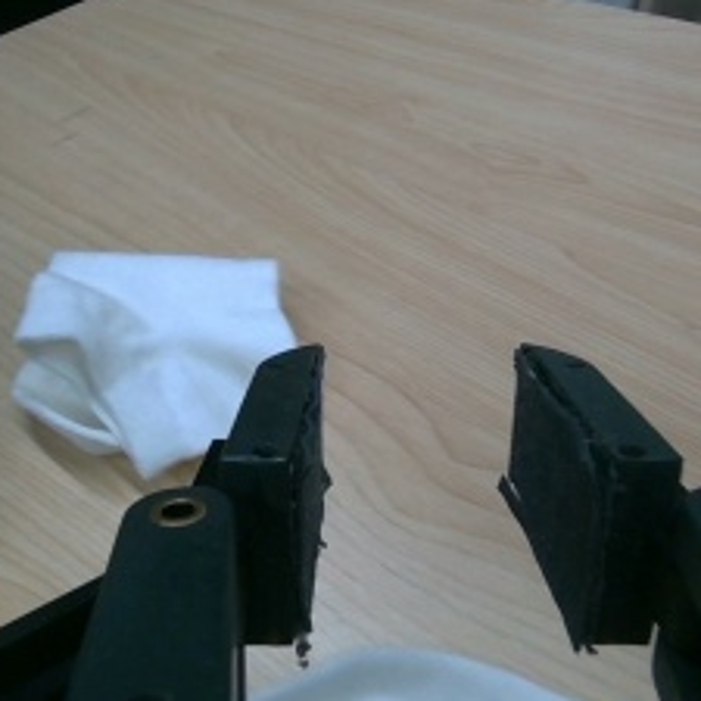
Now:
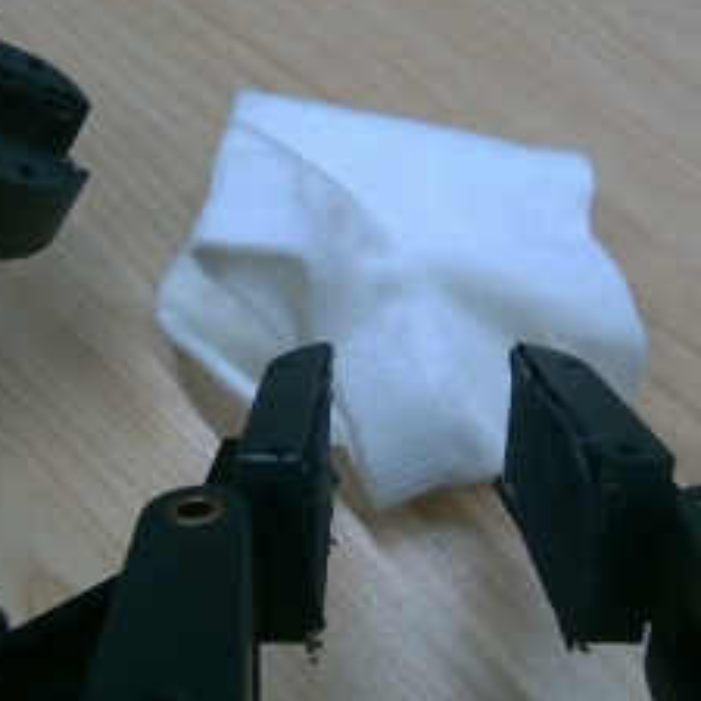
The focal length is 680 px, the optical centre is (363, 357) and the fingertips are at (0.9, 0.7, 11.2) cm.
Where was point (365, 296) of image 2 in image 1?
[126, 358]
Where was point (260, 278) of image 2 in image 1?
[61, 356]
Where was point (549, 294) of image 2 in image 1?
[248, 344]
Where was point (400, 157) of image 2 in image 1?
[156, 277]
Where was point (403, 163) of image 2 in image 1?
[157, 280]
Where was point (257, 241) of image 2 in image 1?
[50, 332]
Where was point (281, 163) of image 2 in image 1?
[67, 289]
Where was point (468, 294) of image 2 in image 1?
[201, 351]
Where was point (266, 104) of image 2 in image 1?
[70, 258]
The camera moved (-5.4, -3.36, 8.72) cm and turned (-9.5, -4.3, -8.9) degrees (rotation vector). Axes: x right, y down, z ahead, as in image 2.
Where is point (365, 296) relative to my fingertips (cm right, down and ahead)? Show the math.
In image 1: (126, 358)
Lens distortion: small
With the camera's turn undone = (126, 358) rotated by (9.5, 4.3, 8.9) degrees = (190, 213)
Shift in x = 190 - 365 = -175 px
Pixels from centre = 190 - 363 = -173 px
Depth = (focal length * move right - pixels from centre * move ahead) / shift = (680 * (-5.4) - (-173) * 8.72) / (-175) = (-3672 - (-1508.56)) / (-175) = -2163.44 / (-175) = 12.4 cm
Right of the camera = (x - centre x) * depth / focal length = (365 - 363) * 12.4 / 680 = 0.0 cm
Down from the camera = (y - centre y) * depth / focal length = (296 - 357) * 12.4 / 680 = -1.1 cm
Offset = (right, down, depth) - fingertips = (0.0, -1.1, 12.4) - (0.9, 0.7, 11.2) = (-0.9, -1.8, 1.2) cm
Between the fingers? no
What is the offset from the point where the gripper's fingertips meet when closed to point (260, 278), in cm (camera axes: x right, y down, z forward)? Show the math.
In image 1: (61, 356)
Lens distortion: small
With the camera's turn undone = (61, 356) rotated by (9.5, 4.3, 8.9) degrees = (127, 202)
Shift in x = 127 - 260 = -133 px
Pixels from centre = 127 - 363 = -236 px
Depth = (focal length * move right - pixels from centre * move ahead) / shift = (680 * (-5.4) - (-236) * 8.72) / (-133) = (-3672 - (-2057.92)) / (-133) = -1614.08 / (-133) = 12.1 cm
Right of the camera = (x - centre x) * depth / focal length = (260 - 363) * 12.1 / 680 = -1.8 cm
Down from the camera = (y - centre y) * depth / focal length = (278 - 357) * 12.1 / 680 = -1.4 cm
Offset = (right, down, depth) - fingertips = (-1.8, -1.4, 12.1) - (0.9, 0.7, 11.2) = (-2.7, -2.1, 0.9) cm
Between the fingers? maybe
